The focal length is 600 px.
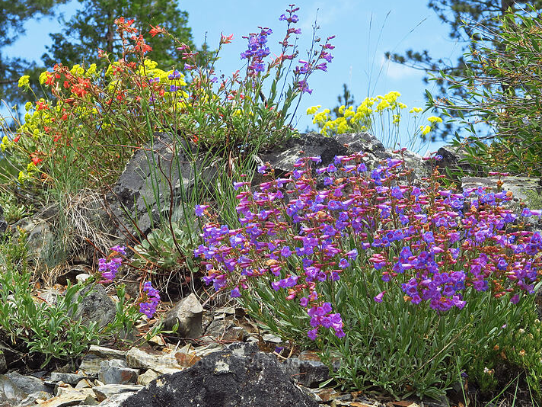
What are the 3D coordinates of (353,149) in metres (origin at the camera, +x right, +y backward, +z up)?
(0.77, -5.68, 0.51)

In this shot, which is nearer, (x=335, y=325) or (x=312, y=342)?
(x=335, y=325)

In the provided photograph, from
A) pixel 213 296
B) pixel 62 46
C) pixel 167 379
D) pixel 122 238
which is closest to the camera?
pixel 167 379

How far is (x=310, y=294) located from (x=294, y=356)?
0.56 meters

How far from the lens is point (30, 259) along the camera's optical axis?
5560 mm

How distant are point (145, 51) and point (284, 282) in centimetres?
316

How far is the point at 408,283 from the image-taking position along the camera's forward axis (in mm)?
2924

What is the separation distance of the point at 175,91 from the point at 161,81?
28 cm

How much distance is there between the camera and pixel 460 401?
3429mm

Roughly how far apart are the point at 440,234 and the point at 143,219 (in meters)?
3.06

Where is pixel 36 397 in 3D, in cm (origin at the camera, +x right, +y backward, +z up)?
(-129, -323, -106)

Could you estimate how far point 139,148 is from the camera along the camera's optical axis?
5454 millimetres

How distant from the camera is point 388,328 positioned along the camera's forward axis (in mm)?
3288

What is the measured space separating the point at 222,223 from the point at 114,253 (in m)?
0.98

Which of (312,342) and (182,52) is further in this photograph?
(182,52)

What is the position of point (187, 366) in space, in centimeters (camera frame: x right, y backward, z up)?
(-48, -344, -94)

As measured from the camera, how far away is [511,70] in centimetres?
578

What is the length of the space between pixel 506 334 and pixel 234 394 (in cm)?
170

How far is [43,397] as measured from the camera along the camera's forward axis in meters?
3.17

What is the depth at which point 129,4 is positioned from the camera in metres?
17.0

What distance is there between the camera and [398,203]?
3.21 meters

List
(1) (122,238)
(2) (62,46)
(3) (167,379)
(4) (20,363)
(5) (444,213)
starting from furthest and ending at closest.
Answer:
(2) (62,46) → (1) (122,238) → (4) (20,363) → (5) (444,213) → (3) (167,379)

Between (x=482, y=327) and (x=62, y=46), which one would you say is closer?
(x=482, y=327)
